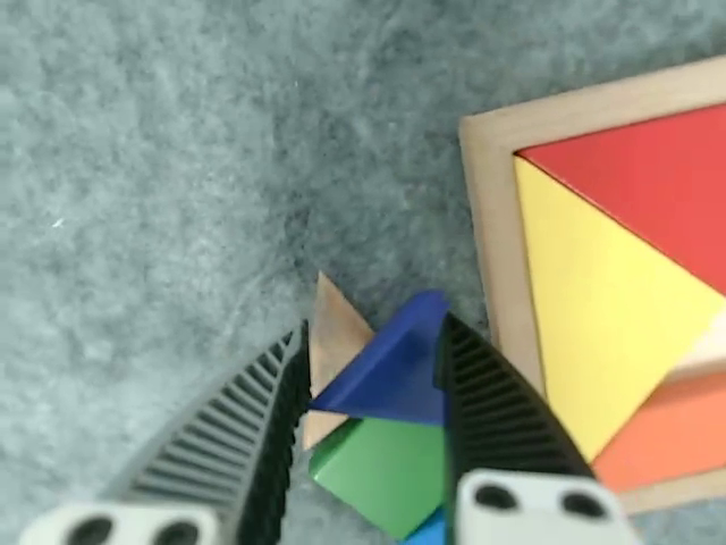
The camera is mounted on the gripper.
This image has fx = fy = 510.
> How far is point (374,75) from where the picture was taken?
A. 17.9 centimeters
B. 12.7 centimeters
B
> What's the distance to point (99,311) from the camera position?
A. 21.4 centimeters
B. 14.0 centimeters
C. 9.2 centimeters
B
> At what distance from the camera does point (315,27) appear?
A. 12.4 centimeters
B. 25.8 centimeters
A
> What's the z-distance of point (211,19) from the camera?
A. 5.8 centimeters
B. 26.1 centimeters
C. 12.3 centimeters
C
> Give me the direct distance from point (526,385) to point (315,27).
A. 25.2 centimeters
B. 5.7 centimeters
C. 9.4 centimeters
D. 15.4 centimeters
C
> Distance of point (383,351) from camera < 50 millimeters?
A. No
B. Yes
A
